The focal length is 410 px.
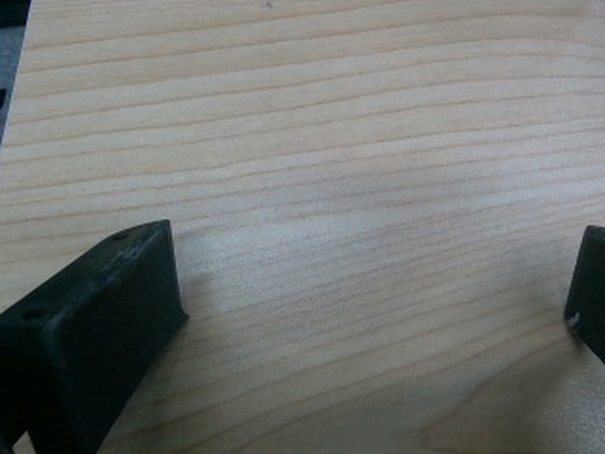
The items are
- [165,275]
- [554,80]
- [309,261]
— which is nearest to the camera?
[165,275]

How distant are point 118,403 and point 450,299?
0.072m

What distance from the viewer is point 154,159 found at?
0.116m

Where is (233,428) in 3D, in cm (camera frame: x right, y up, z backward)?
(-1.4, -4.2, -8.6)

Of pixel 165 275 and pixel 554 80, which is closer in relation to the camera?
pixel 165 275

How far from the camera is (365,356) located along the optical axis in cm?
9.1

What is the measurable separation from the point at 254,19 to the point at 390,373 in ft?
0.391

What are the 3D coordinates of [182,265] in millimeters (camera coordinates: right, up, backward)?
(-29, -10, -103)

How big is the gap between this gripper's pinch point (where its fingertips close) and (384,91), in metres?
0.049

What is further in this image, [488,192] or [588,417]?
[488,192]

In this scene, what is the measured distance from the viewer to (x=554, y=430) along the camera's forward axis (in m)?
0.082

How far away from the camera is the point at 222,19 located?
0.139m

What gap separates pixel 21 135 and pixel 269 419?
10.5cm

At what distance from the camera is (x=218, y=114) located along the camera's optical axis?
0.401 ft

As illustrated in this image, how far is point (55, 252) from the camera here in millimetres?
106

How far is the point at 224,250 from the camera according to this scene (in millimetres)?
104

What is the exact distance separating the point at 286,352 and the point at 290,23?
0.106 m

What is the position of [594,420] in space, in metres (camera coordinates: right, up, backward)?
(0.062, -0.041, -0.082)

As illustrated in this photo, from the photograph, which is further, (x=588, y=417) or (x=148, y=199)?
(x=148, y=199)

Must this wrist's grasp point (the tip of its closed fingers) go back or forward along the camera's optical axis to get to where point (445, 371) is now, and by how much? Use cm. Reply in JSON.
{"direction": "back", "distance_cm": 2.3}

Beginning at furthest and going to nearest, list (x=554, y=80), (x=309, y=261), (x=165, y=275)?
(x=554, y=80)
(x=309, y=261)
(x=165, y=275)

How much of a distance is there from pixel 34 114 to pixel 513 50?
5.86 inches

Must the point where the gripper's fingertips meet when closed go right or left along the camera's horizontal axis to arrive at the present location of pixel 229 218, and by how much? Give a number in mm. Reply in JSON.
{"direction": "left", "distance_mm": 38}

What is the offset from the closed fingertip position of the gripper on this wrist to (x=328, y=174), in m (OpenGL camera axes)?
(-0.012, 0.021, 0.000)

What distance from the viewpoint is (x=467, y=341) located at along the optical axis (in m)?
0.091

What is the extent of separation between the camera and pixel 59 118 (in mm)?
124

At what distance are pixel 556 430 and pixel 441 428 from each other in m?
0.025
